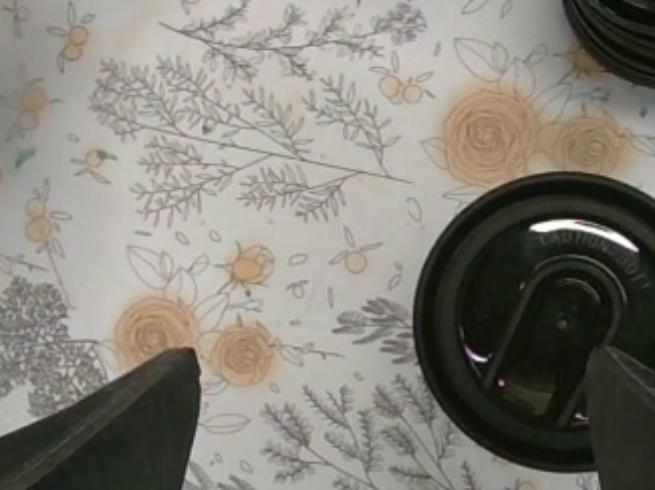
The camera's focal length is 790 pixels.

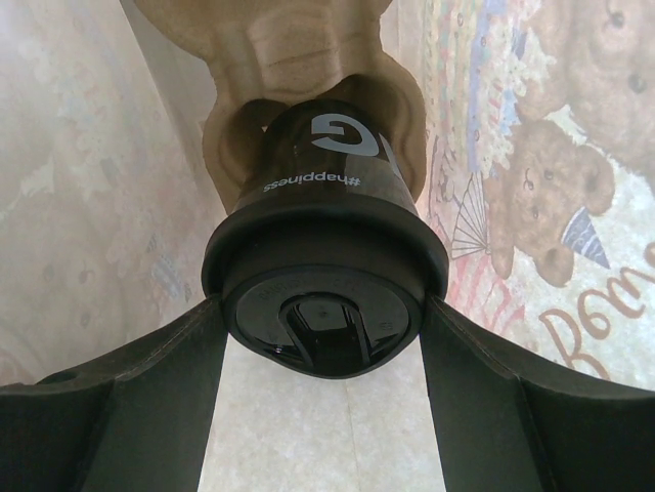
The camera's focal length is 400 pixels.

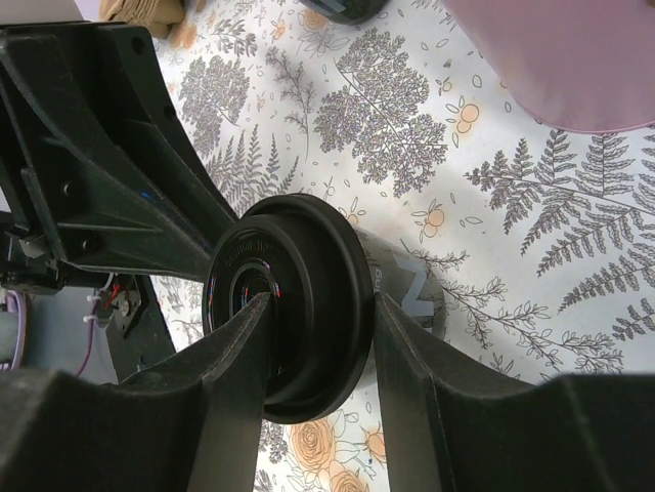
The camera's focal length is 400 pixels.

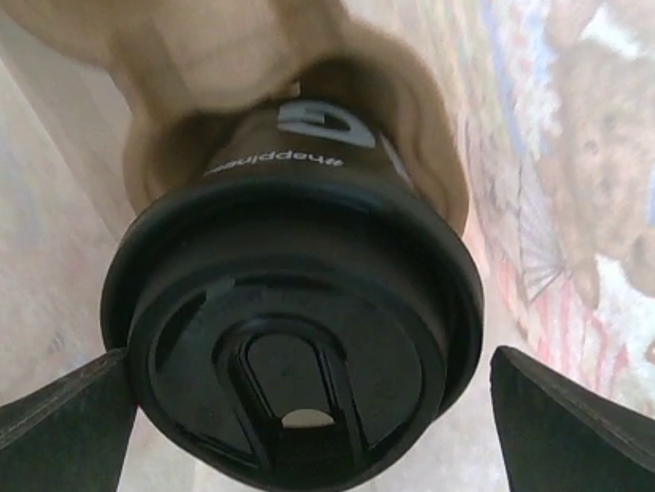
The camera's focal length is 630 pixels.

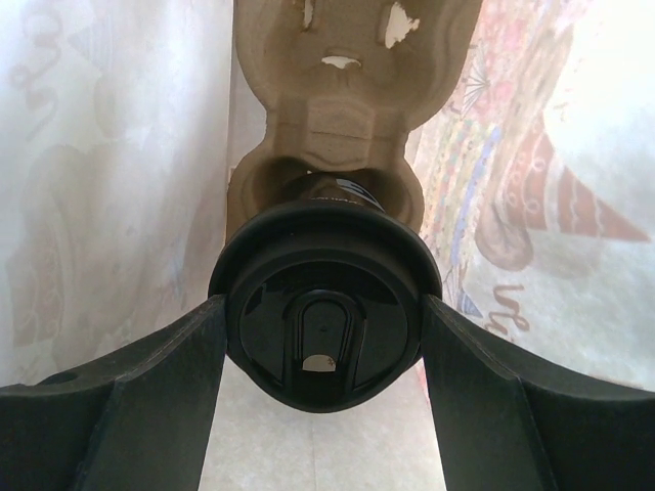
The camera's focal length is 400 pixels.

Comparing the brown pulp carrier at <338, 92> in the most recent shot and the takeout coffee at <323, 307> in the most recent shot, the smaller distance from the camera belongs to the takeout coffee.
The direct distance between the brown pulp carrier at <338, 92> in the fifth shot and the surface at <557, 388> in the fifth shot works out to 5 inches.
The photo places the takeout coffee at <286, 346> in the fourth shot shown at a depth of 5 inches.
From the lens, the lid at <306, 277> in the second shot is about 5 inches away.
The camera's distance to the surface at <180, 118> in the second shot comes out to 8 inches.
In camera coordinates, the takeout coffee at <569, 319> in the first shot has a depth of 9 inches.
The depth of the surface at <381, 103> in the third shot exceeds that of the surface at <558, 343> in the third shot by 3 inches.
